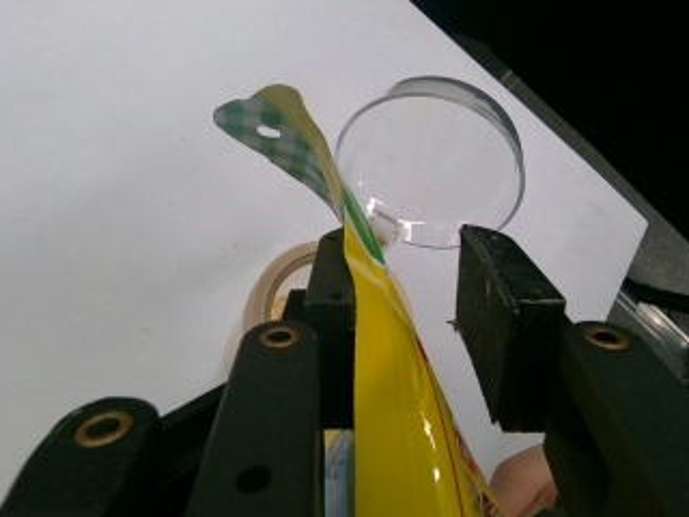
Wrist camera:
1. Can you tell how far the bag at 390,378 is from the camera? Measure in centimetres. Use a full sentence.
The bag at 390,378 is at a depth of 7.6 cm.
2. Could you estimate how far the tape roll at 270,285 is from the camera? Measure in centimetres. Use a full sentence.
Looking through the camera, the tape roll at 270,285 is about 21.0 cm away.
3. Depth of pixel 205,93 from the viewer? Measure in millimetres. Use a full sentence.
From where the picture was taken, pixel 205,93 is about 344 mm away.
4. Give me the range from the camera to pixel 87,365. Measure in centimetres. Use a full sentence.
Seen from the camera, pixel 87,365 lies at a depth of 25.8 cm.
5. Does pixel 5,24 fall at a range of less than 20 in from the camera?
Yes.
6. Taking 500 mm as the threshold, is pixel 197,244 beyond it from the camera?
No.
